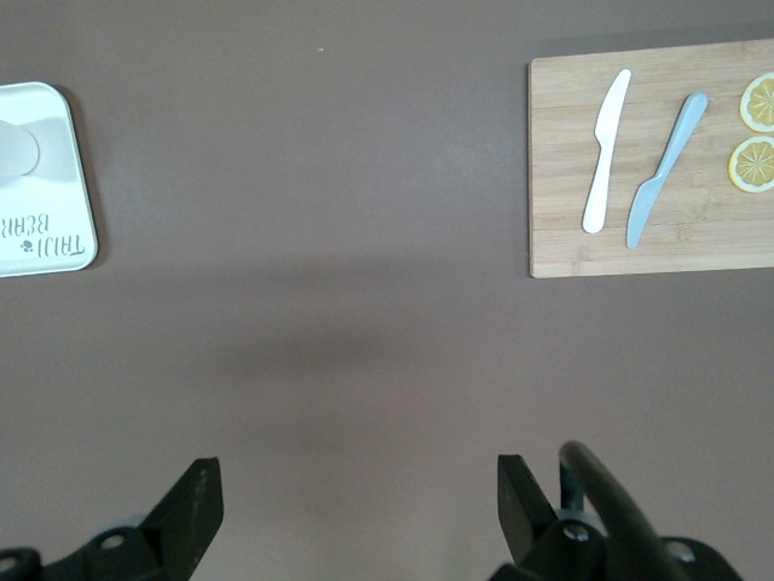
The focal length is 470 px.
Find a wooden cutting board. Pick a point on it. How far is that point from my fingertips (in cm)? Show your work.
Where the fingertips would meet: pixel (359, 463), depth ≈ 16.4 cm
Wooden cutting board: pixel (708, 224), depth ≈ 52.0 cm
Forward = object depth - fingertip depth = 52.0 - 16.4 = 35.6 cm
Right of the fingertips ≈ 36.7 cm
Down from the fingertips ≈ -13.6 cm
Straight-line distance = √(forward² + right² + down²) = √(35.6² + 36.7² + (-13.6)²) = 52.9 cm
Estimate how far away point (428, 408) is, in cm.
58.9
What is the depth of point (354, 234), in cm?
55.5
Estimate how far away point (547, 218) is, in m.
0.529
